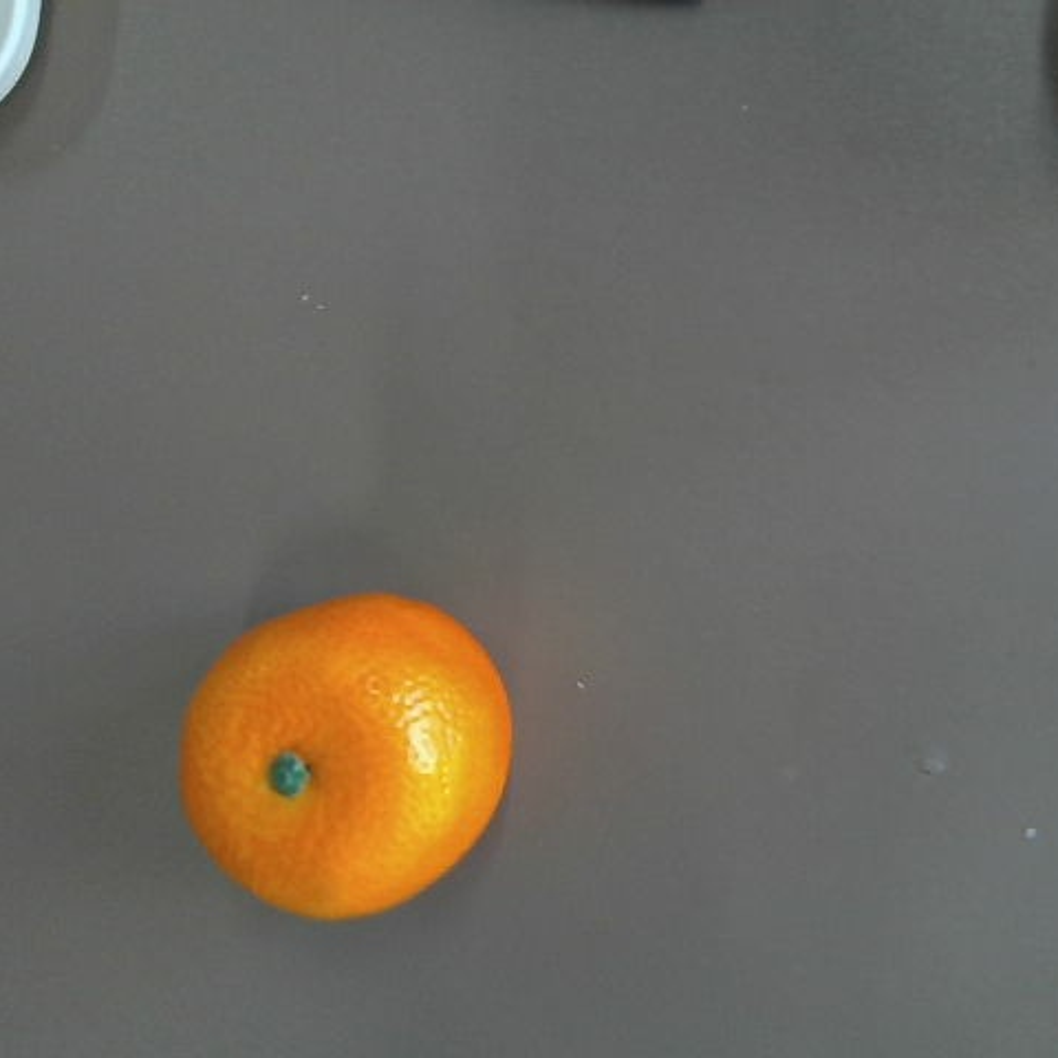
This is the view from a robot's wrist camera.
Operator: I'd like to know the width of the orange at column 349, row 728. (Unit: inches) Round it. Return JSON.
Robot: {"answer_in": 3}
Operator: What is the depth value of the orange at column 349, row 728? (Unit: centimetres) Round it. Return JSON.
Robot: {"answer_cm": 22}
